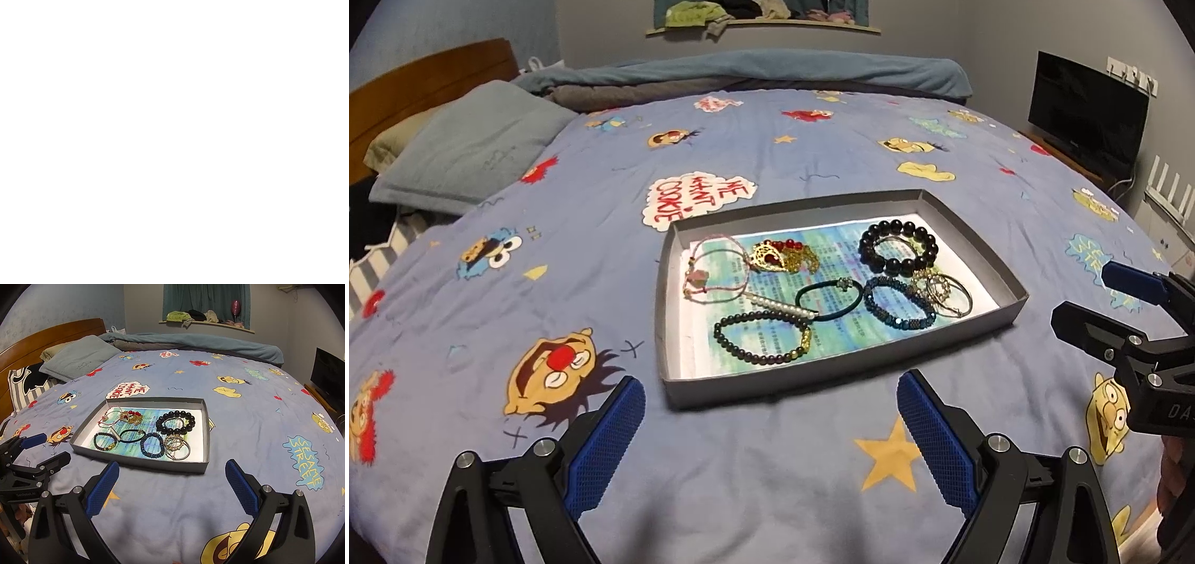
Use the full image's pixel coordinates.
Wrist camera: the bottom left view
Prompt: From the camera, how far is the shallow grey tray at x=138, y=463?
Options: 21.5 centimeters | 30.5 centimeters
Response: 21.5 centimeters

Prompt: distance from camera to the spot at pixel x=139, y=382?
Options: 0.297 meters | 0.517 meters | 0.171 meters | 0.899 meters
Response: 0.517 meters

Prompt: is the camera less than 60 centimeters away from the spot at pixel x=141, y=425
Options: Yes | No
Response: Yes

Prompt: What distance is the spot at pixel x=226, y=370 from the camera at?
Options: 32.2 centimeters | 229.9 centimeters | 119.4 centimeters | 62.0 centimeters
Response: 62.0 centimeters

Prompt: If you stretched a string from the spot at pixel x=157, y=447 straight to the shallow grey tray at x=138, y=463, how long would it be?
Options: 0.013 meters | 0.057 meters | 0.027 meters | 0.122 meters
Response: 0.057 meters

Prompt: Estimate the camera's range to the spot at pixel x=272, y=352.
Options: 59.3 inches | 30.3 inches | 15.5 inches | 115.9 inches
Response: 30.3 inches

